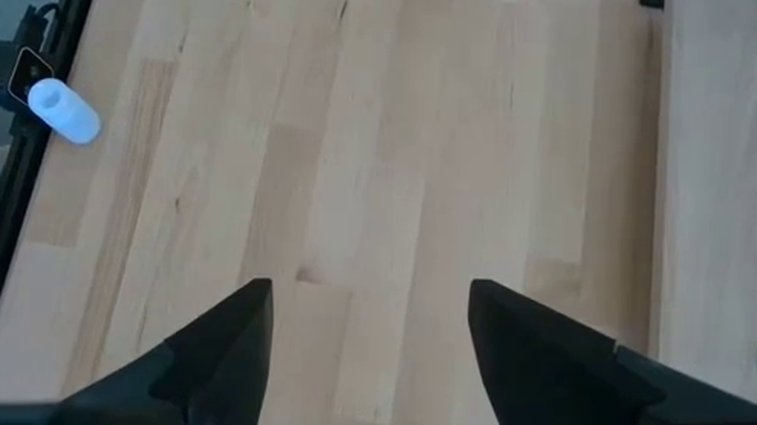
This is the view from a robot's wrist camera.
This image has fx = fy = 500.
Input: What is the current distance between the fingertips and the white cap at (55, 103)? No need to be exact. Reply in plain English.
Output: Measured at the fingertips, my distance to the white cap at (55, 103) is 36cm.
